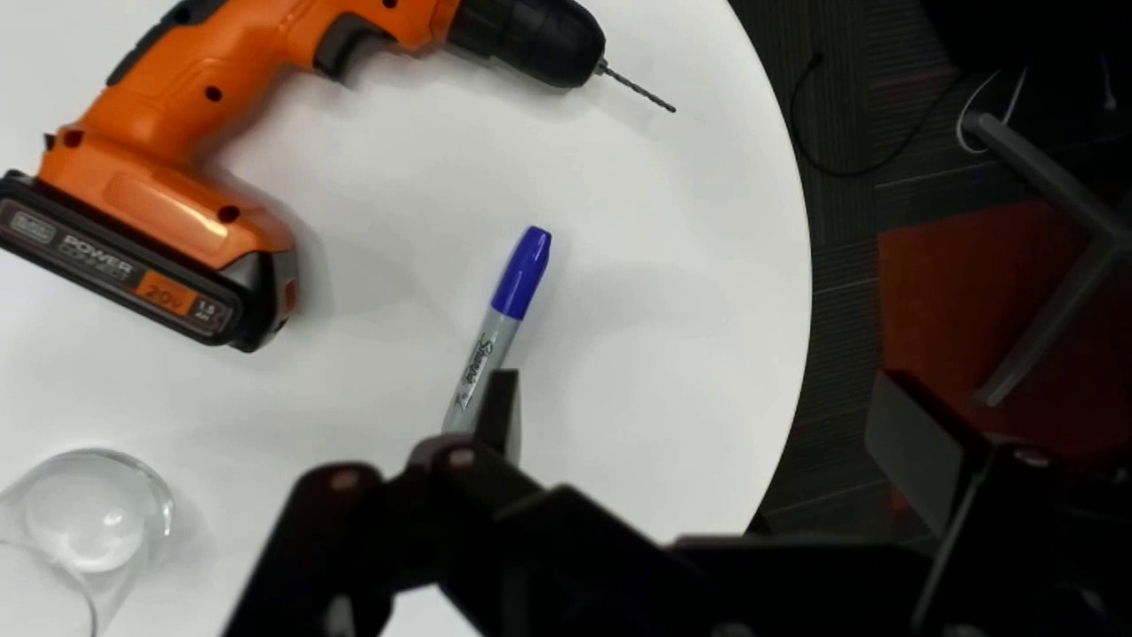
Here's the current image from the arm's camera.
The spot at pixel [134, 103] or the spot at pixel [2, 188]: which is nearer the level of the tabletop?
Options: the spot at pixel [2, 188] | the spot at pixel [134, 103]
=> the spot at pixel [134, 103]
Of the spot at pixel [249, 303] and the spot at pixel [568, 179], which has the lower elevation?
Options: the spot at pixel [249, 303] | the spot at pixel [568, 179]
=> the spot at pixel [568, 179]
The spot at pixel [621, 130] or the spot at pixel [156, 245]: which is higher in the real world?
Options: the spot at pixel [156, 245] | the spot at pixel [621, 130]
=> the spot at pixel [156, 245]
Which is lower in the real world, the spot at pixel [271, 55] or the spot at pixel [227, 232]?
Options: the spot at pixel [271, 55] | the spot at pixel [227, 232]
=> the spot at pixel [271, 55]
